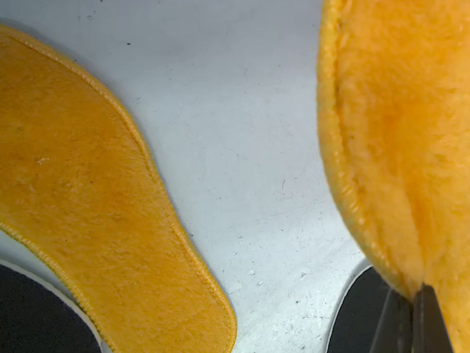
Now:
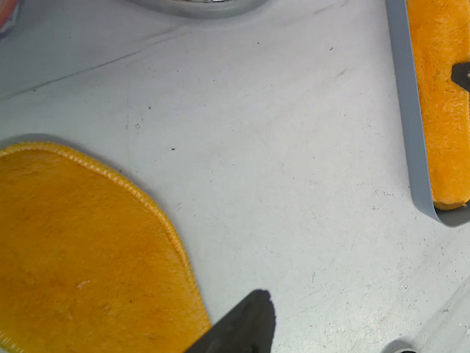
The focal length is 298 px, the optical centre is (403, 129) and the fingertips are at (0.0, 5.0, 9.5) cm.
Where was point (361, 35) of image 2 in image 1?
out of view
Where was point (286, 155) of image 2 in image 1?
[250, 61]
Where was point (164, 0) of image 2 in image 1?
out of view
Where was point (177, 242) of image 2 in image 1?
[136, 131]
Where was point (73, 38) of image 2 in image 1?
out of view
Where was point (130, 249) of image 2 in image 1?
[86, 132]
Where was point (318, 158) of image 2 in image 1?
[284, 66]
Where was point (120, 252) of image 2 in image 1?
[77, 135]
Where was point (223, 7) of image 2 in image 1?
out of view
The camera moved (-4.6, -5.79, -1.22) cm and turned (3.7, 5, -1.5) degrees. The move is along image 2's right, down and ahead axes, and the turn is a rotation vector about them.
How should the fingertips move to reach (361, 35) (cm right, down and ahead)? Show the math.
In image 1: out of view, so can't triangulate
Estimated depth ≈ 28.1 cm
Right of the camera ≈ -3.9 cm
Down from the camera ≈ -8.3 cm
From the fingertips = (right, down, depth) - fingertips = (-3.9, -8.3, 28.1) - (0.0, 5.0, 9.5) = (-3.9, -13.3, 18.6) cm
Is that point where the fingertips would close? no
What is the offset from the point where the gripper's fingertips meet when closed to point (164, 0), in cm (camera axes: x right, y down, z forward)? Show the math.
In image 1: out of view, so can't triangulate
Estimated depth ≈ 18.6 cm
Right of the camera ≈ -15.0 cm
Down from the camera ≈ -7.6 cm
From the fingertips = (right, down, depth) - fingertips = (-15.0, -7.6, 18.6) - (0.0, 5.0, 9.5) = (-15.0, -12.6, 9.1) cm
Is that point where the fingertips would close? no
